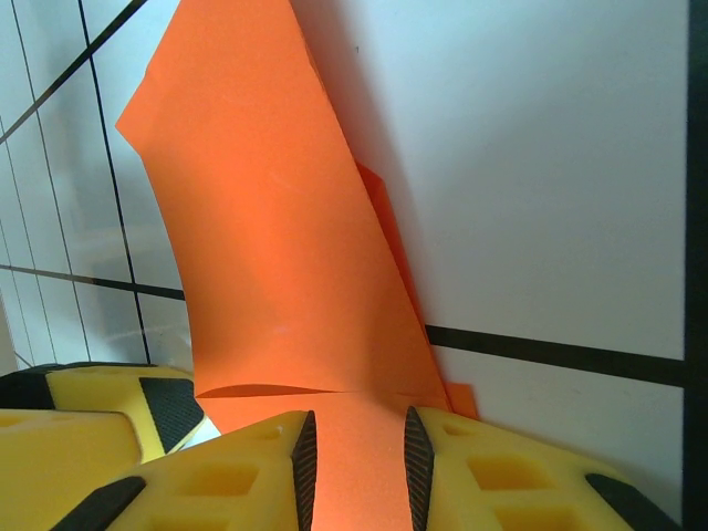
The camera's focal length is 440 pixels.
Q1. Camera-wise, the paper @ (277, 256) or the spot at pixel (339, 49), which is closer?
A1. the spot at pixel (339, 49)

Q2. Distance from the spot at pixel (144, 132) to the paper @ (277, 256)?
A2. about 0.075 m

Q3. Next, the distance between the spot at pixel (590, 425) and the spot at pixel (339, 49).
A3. about 0.084 m

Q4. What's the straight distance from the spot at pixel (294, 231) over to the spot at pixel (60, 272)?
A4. about 0.248 m

